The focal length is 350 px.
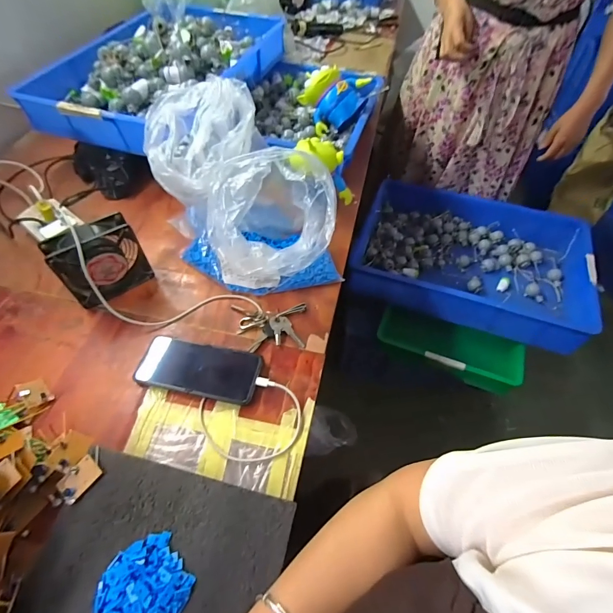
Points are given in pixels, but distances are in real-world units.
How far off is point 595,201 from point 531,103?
42.83 inches

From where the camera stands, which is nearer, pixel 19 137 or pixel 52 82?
pixel 52 82

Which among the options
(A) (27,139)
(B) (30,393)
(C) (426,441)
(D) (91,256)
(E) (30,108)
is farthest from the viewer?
(C) (426,441)

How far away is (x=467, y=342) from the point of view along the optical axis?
3.429 feet

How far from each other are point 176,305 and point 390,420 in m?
0.85

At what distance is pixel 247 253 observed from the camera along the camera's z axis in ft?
1.72

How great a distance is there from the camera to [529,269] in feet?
3.50

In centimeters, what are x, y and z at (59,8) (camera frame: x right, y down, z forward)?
(-67.1, -80.9, 96.2)

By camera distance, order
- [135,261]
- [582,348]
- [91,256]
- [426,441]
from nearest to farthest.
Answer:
[91,256], [135,261], [426,441], [582,348]

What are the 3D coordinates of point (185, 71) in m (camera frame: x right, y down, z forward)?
(-0.273, -0.532, 0.799)

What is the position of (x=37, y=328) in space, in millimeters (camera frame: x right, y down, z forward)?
(-423, 34, 555)

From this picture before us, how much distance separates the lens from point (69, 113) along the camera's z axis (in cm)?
67.8

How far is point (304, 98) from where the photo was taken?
84.0 cm

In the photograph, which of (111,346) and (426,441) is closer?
(111,346)

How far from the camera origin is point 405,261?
1.07 meters

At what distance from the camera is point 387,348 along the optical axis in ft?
3.85

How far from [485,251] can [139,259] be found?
99.1cm

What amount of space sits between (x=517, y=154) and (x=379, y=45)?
67.6 centimetres

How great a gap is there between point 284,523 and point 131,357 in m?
0.32

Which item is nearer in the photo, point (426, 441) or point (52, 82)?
point (52, 82)

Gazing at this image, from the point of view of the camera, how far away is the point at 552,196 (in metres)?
1.77

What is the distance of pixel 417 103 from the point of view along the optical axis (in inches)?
43.36

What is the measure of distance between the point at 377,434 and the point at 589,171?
1513mm
